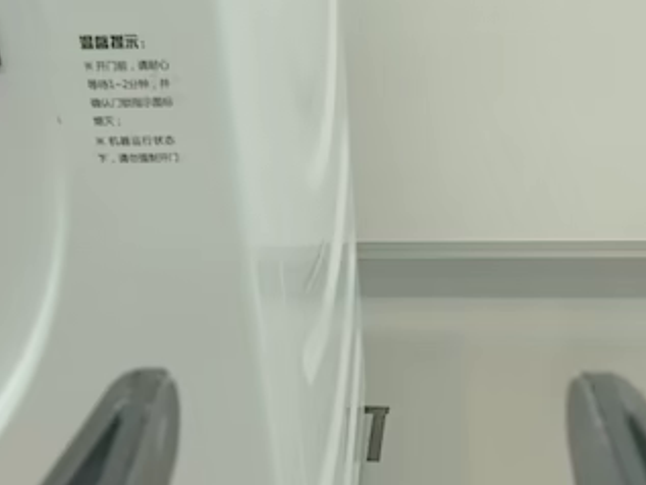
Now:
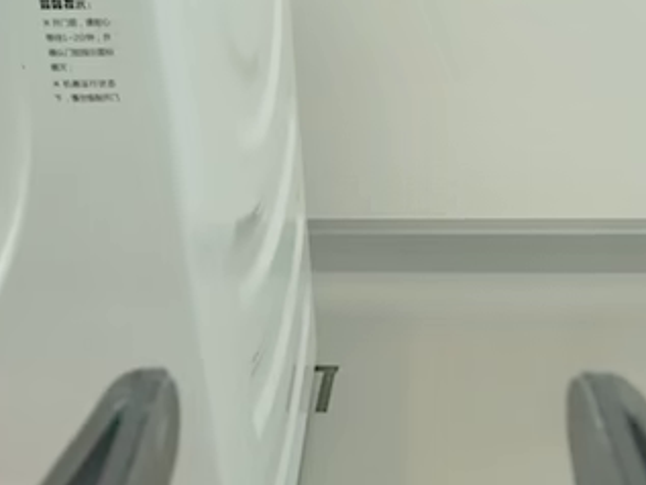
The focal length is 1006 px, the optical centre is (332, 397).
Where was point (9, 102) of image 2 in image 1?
[41, 161]
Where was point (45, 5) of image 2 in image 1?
[87, 43]
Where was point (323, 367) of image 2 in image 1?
[372, 409]
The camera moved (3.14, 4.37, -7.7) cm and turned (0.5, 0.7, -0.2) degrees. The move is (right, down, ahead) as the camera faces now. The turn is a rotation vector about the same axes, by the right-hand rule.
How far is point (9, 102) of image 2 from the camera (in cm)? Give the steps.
Match in image 1: (41, 161)
Lens distortion: small
Corrected for the turn = (41, 161) rotated by (-0.5, -0.7, 0.2) degrees = (29, 168)
Parallax in y = 168 - 102 = 66 px
Pixels from centre = 168 - 397 = -229 px
Depth = (focal length * move down - pixels from centre * move ahead) / parallax = (1006 * 4.37 - (-229) * (-7.7)) / 66 = (4396.22 - 1763.3) / 66 = 2632.92 / 66 = 39.9 cm
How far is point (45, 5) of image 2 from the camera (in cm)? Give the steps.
Match in image 1: (87, 43)
Lens distortion: small
Corrected for the turn = (87, 43) rotated by (-0.5, -0.7, 0.2) degrees = (76, 51)
Parallax in y = 51 - 5 = 46 px
Pixels from centre = 51 - 397 = -346 px
Depth = (focal length * move down - pixels from centre * move ahead) / parallax = (1006 * 4.37 - (-346) * (-7.7)) / 46 = (4396.22 - 2664.2) / 46 = 1732.02 / 46 = 37.7 cm
